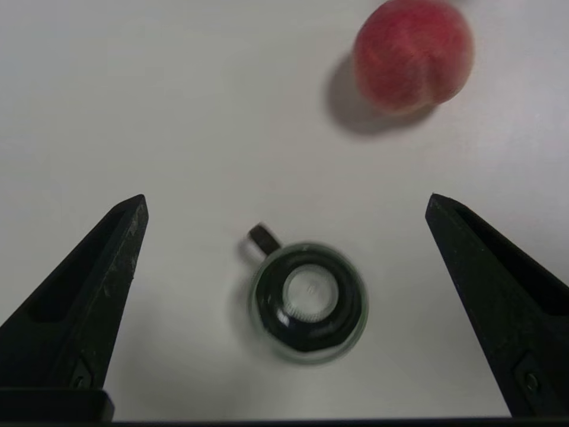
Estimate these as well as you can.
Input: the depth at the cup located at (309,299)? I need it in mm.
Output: about 245 millimetres
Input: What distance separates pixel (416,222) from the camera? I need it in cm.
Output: about 28.3 centimetres
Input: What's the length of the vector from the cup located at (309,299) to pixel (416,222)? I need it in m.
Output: about 0.100 metres
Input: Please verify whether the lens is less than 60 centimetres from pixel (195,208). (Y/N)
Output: Y
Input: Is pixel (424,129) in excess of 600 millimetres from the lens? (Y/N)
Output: N
